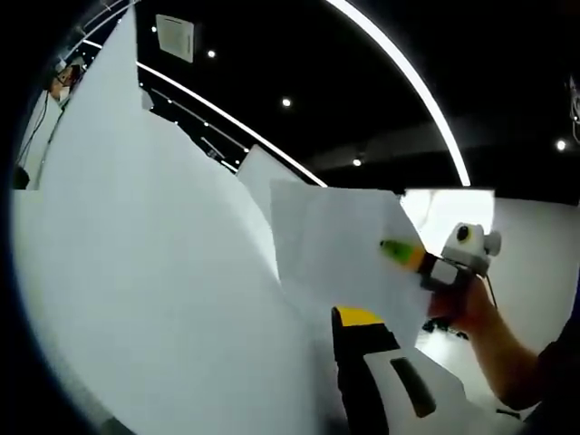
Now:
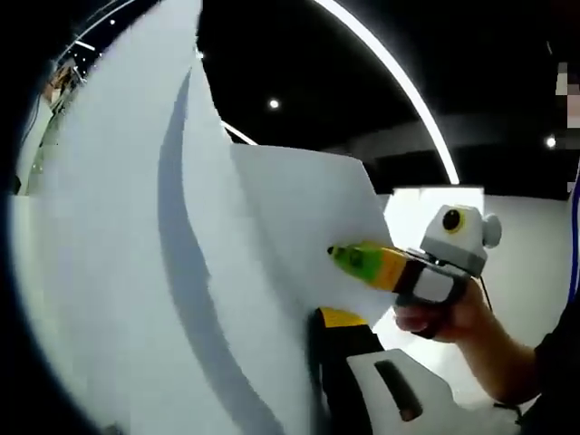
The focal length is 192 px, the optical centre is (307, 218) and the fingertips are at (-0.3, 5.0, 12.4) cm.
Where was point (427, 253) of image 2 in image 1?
[446, 258]
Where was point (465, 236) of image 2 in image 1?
[472, 245]
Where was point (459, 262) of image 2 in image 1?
[468, 263]
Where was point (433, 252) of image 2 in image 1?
[450, 257]
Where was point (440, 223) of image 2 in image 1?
[455, 236]
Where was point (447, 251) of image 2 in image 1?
[459, 255]
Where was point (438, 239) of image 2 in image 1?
[453, 247]
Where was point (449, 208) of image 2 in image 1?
[461, 225]
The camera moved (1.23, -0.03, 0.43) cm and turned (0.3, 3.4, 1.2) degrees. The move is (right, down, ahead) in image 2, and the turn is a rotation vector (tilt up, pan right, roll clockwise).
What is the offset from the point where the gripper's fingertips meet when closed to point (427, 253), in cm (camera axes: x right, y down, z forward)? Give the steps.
Match in image 1: (446, 258)
Lens distortion: too large to triangulate
Depth ~ 17.6 cm
Right of the camera ~ 13.1 cm
Down from the camera ~ 3.9 cm
From the fingertips = (right, down, depth) - fingertips = (13.1, 3.9, 17.6) - (-0.3, 5.0, 12.4) = (13.4, -1.1, 5.2) cm
Is that point where the fingertips would close? no
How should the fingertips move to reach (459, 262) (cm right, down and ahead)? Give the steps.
Match in image 1: (468, 263)
Lens distortion: too large to triangulate
Depth ~ 13.0 cm
Right of the camera ~ 13.9 cm
Down from the camera ~ 4.0 cm
From the fingertips = (right, down, depth) - fingertips = (13.9, 4.0, 13.0) - (-0.3, 5.0, 12.4) = (14.2, -1.0, 0.6) cm
Is that point where the fingertips would close? no
